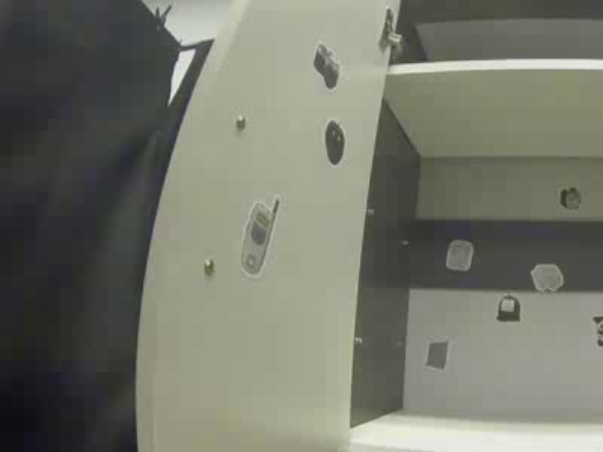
Point (582,255) from the cabinet seen at (575,183), distance? In centimeters, please. Round it.
Answer: 13 cm
Point (579,336) from point (418,345), distance? In centimeters, please. Round it.
Answer: 24 cm
Point (208,353) from point (327,386), distance? In centimeters, please. Round it.
Answer: 17 cm
Point (332,44) from point (353,312), distance? In centimeters, please. Round it.
Answer: 28 cm
Which has the larger distance to the camera, point (582,255) or point (353,312)?
Answer: Point (582,255)
depth from camera for the cabinet seen at (575,183)
In centimeters, please. Round it.
Answer: 63 cm
